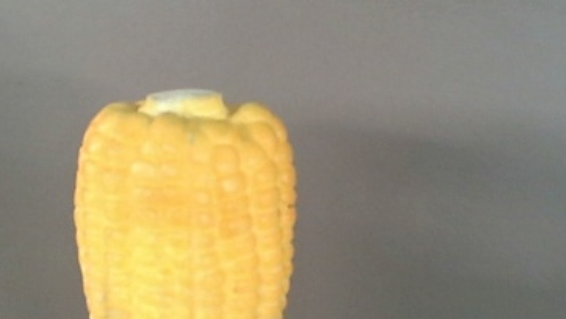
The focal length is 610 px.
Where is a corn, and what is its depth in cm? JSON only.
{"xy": [186, 177], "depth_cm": 12.1}
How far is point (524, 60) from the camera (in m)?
0.28
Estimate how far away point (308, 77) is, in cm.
28.7
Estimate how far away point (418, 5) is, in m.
0.28
